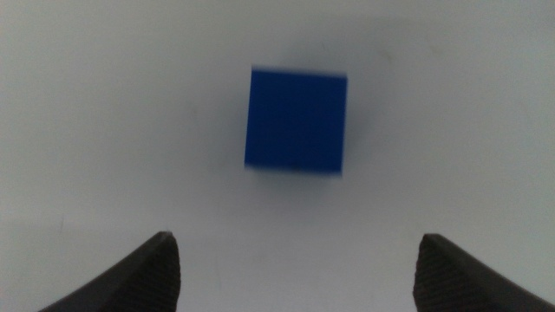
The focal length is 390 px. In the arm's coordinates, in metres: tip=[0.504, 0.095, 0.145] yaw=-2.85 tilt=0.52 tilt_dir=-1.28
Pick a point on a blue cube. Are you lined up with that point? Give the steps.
Blue cube: pixel (296, 128)
Where the gripper would land: (287, 242)
Gap right in the picture ≈ 0.004 m
Gap up in the picture ≈ 0.058 m
Picture right, in the arm's axes = (cos(yaw), sin(yaw)) = (cos(-2.85), sin(-2.85)) = (-0.958, -0.287)
Picture up, in the arm's axes = (-sin(yaw), cos(yaw)) = (0.287, -0.958)
Move = gap right × picture right + gap up × picture up = 0.004 × (-0.958, -0.287) + 0.058 × (0.287, -0.958) = (0.013, -0.057) m
Target = tip + move = (0.504, 0.095) + (0.013, -0.057) = (0.517, 0.038) m
Distance to move = √(0.013² + (-0.057)²) = 0.058 m
Lined up (within 0.02 m)? 0.058 ≥ 0.02, so no
